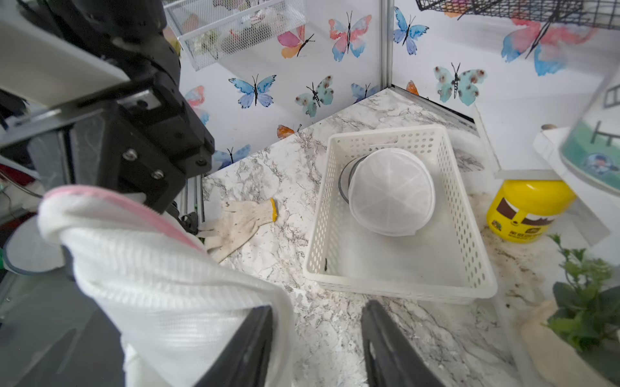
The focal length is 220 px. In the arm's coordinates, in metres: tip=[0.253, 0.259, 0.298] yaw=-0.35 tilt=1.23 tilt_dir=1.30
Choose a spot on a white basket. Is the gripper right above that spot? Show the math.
White basket: pixel (433, 265)
Going straight down, the gripper lands at: (357, 381)
Gap right in the picture ~ 0.148 m
Gap up in the picture ~ 0.141 m
Picture right, in the arm's axes = (cos(yaw), sin(yaw)) = (cos(-0.35), sin(-0.35)) = (0.939, -0.343)
Picture up, in the arm's axes = (-sin(yaw), cos(yaw)) = (0.343, 0.939)
Move = gap right * picture right + gap up * picture up = 0.148 * (0.939, -0.343) + 0.141 * (0.343, 0.939) = (0.187, 0.082) m
Goal = tip + move = (0.253, 0.259) + (0.187, 0.082) = (0.440, 0.341) m
Length of the move = sqrt(0.187**2 + 0.082**2) = 0.204 m
Lined up (within 0.02 m)? 0.204 >= 0.02, so no
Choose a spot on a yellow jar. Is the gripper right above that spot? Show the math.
Yellow jar: pixel (528, 204)
Going straight down, the gripper lands at: (357, 381)
Gap right in the picture ~ 0.258 m
Gap up in the picture ~ 0.161 m
Picture right, in the arm's axes = (cos(yaw), sin(yaw)) = (cos(-0.35), sin(-0.35)) = (0.939, -0.343)
Picture up, in the arm's axes = (-sin(yaw), cos(yaw)) = (0.343, 0.939)
Move = gap right * picture right + gap up * picture up = 0.258 * (0.939, -0.343) + 0.161 * (0.343, 0.939) = (0.297, 0.063) m
Goal = tip + move = (0.253, 0.259) + (0.297, 0.063) = (0.550, 0.322) m
Length of the move = sqrt(0.297**2 + 0.063**2) = 0.304 m
Lined up (within 0.02 m)? 0.304 >= 0.02, so no
